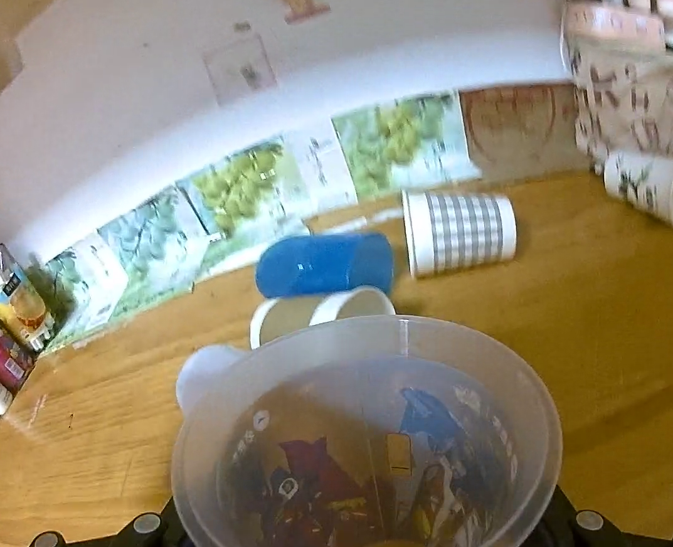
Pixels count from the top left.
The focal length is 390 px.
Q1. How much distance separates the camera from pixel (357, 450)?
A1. 4.6 in

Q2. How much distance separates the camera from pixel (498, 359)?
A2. 3.5 in

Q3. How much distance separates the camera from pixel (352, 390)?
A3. 4.5 in

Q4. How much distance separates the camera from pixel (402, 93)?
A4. 16.5 in

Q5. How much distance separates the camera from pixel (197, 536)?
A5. 2.3 in

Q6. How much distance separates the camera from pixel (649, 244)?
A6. 10.3 in

